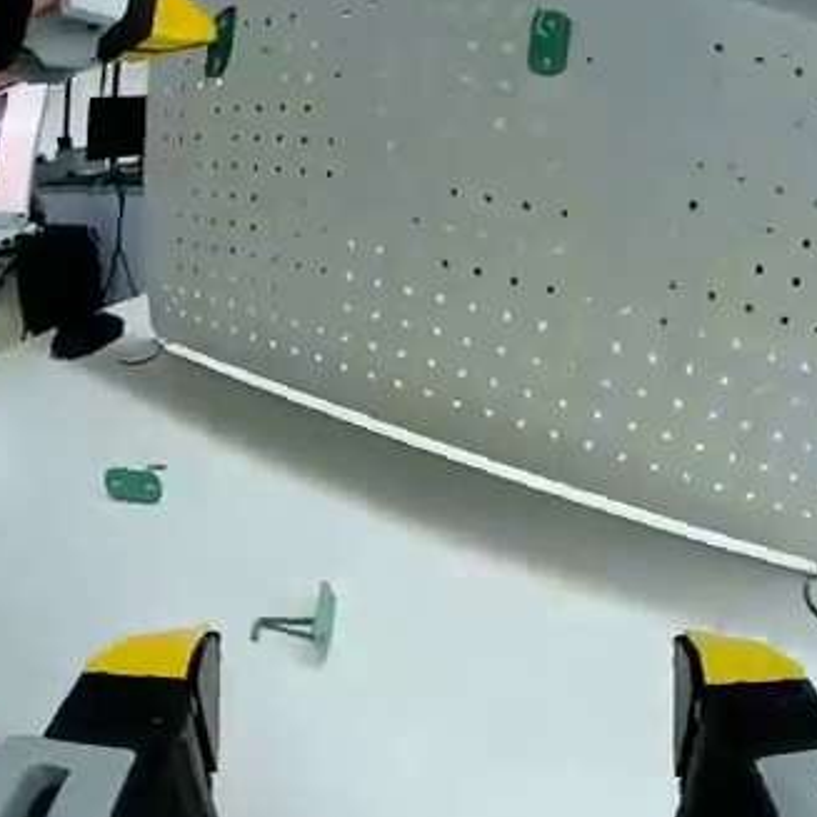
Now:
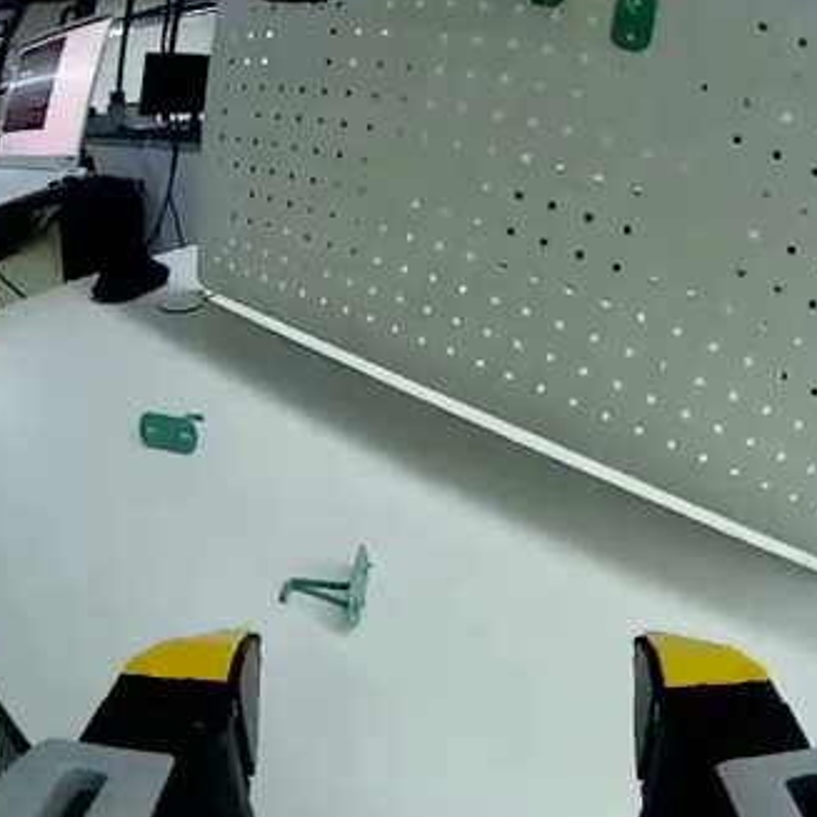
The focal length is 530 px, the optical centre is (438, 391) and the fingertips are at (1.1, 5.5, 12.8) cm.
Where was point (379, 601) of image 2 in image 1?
[344, 631]
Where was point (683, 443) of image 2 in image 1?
[633, 454]
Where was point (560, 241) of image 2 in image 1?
[494, 268]
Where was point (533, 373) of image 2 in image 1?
[480, 399]
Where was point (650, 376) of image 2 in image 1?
[594, 392]
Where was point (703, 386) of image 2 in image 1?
[646, 396]
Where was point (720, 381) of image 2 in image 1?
[663, 390]
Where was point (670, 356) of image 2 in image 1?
[612, 371]
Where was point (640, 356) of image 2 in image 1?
[582, 373]
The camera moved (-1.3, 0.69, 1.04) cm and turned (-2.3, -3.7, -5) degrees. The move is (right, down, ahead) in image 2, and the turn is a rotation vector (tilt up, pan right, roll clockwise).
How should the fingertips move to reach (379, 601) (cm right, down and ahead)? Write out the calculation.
Same point in image 1: (344, 631)
Lens distortion: too large to triangulate
Depth by eye ≈ 25.9 cm
Right of the camera ≈ -3.1 cm
Down from the camera ≈ 10.9 cm
From the fingertips = (right, down, depth) - fingertips = (-3.1, 10.9, 25.9) - (1.1, 5.5, 12.8) = (-4.2, 5.4, 13.1) cm
Between the fingers? no
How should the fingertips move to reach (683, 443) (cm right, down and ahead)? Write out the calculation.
Same point in image 1: (633, 454)
Lens distortion: too large to triangulate
Depth by eye ≈ 34.0 cm
Right of the camera ≈ 17.0 cm
Down from the camera ≈ 3.6 cm
From the fingertips = (right, down, depth) - fingertips = (17.0, 3.6, 34.0) - (1.1, 5.5, 12.8) = (15.9, -1.9, 21.2) cm
Between the fingers? no
